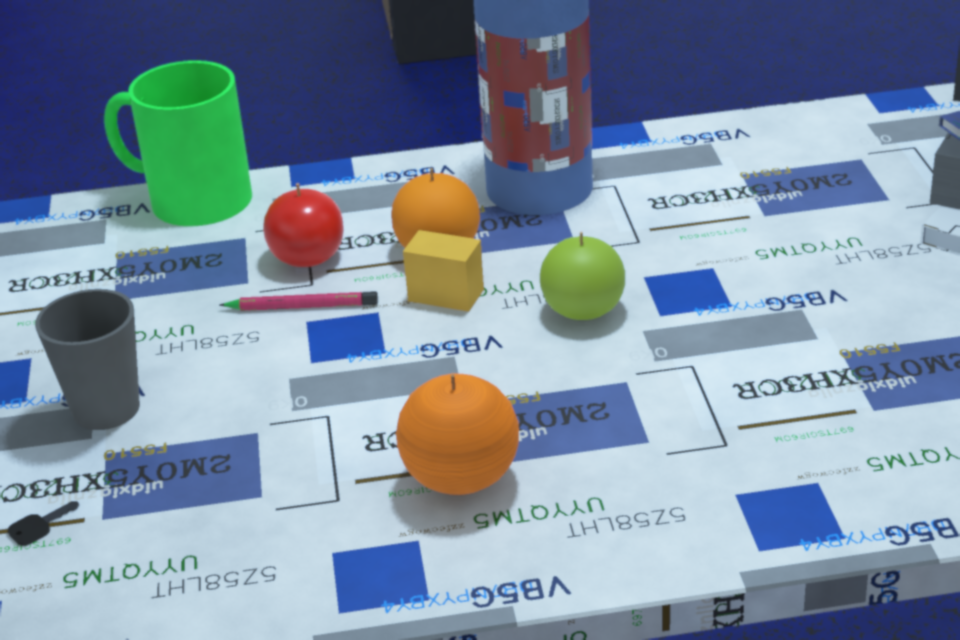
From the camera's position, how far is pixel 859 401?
1130mm

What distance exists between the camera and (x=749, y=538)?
102.7 centimetres

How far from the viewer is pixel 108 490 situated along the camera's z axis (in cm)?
110.0

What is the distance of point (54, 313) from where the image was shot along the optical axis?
45.05 inches

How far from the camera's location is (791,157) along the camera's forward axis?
140.3cm

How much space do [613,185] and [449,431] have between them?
0.41 m

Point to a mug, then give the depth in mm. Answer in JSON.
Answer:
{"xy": [186, 142], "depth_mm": 1324}

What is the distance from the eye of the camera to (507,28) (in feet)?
4.14

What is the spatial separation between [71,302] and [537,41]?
39.5 cm

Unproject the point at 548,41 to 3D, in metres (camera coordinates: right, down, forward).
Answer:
(0.052, -0.209, 1.266)

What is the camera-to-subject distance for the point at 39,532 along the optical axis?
1.06 meters

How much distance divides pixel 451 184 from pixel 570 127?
11.0 centimetres

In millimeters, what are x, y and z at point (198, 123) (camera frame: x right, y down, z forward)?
(-220, -154, 1318)

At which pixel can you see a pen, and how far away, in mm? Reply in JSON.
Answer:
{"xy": [303, 301], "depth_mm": 1255}

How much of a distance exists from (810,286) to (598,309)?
167 mm

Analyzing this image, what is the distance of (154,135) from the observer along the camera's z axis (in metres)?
1.33

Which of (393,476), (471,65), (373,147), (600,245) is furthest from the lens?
(471,65)

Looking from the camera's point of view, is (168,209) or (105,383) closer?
(105,383)

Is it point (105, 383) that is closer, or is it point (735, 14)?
point (105, 383)
